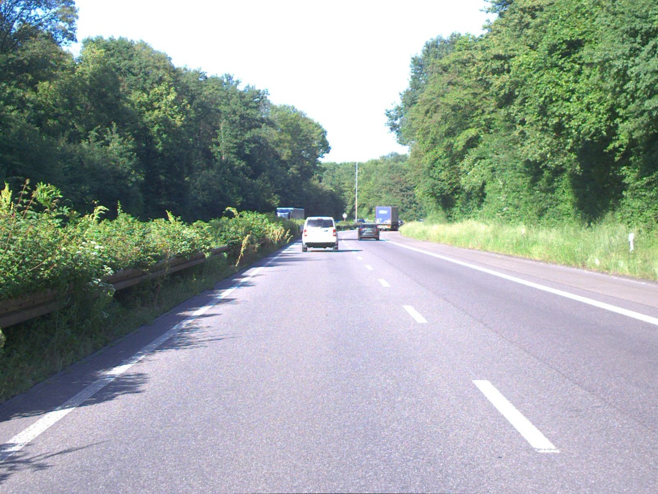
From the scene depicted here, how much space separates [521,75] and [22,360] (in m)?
58.0

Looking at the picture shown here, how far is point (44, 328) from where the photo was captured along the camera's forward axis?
14.9m

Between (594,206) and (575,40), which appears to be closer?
(575,40)

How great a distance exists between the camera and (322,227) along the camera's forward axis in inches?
2757

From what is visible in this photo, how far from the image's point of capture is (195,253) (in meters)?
29.9

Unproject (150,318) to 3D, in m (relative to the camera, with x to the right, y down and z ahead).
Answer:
(-2.56, 1.02, 20.26)

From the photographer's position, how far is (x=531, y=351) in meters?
16.1

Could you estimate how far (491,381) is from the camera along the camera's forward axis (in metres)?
13.1

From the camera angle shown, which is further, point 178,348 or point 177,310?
point 177,310

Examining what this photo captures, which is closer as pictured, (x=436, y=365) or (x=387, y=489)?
(x=387, y=489)

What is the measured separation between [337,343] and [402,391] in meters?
4.78

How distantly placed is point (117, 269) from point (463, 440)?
27.8ft

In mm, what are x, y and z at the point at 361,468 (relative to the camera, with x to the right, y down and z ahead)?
(198, 1346, 8637)

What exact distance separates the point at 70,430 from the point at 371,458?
235cm

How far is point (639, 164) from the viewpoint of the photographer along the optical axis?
53087 millimetres

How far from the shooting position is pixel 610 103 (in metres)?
50.2

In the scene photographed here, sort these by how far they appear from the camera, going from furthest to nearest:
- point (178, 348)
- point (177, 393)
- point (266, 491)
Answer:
1. point (178, 348)
2. point (177, 393)
3. point (266, 491)

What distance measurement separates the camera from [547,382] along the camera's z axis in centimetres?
1318

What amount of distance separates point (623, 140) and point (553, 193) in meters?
25.9

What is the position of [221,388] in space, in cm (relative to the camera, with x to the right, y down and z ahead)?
(-95, 125, 1248)

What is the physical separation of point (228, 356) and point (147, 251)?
7024mm

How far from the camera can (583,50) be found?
52.1 m

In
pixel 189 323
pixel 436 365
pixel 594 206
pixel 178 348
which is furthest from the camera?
pixel 594 206
